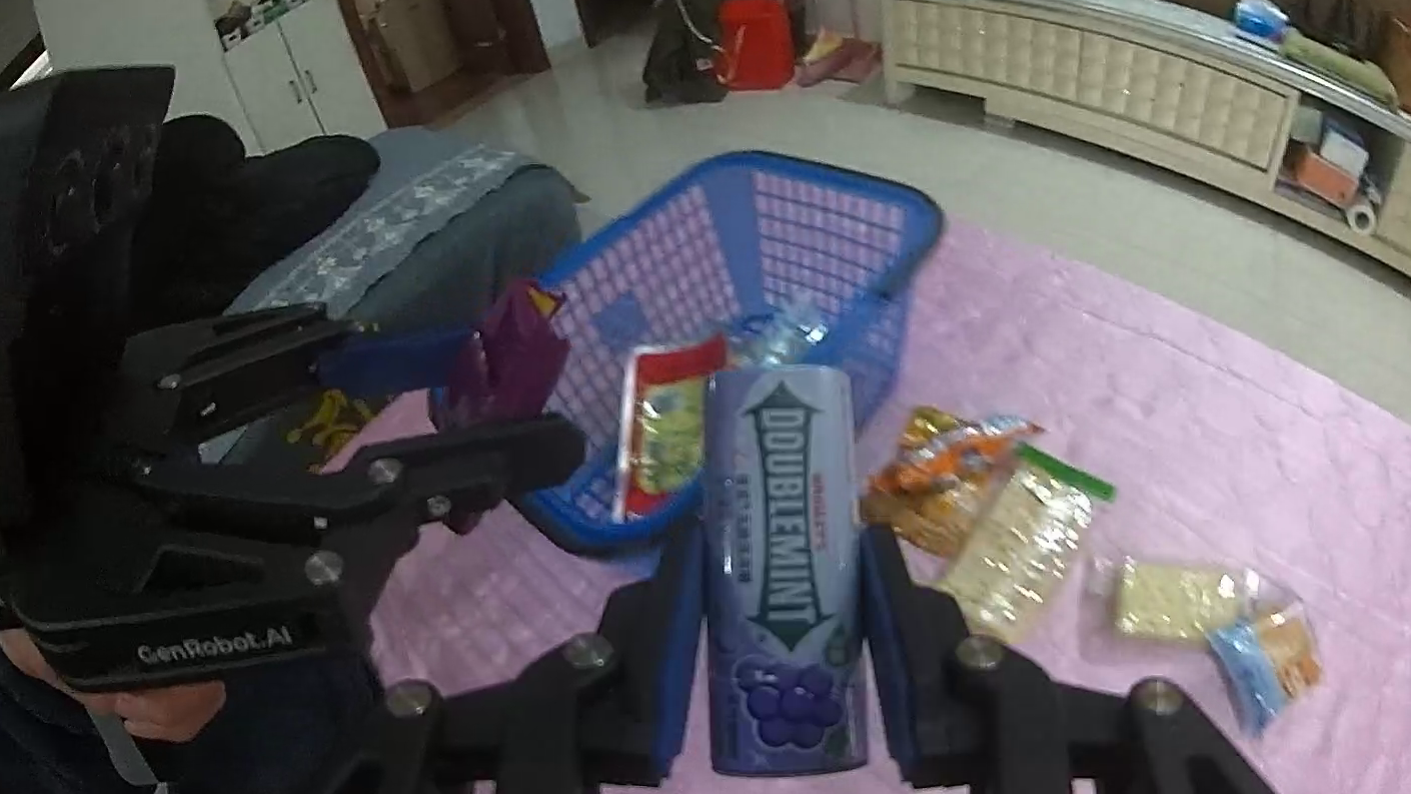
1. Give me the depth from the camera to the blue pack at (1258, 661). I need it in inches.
It's 8.2 in away.
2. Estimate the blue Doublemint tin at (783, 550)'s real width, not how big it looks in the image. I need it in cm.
2.7 cm, roughly.
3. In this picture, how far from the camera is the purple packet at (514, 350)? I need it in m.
I'd say 0.123 m.
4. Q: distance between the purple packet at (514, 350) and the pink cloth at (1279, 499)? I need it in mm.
~414 mm
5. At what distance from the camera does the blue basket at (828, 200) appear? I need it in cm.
Approximately 36.0 cm.
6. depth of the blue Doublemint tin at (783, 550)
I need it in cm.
Roughly 10.3 cm from the viewpoint.
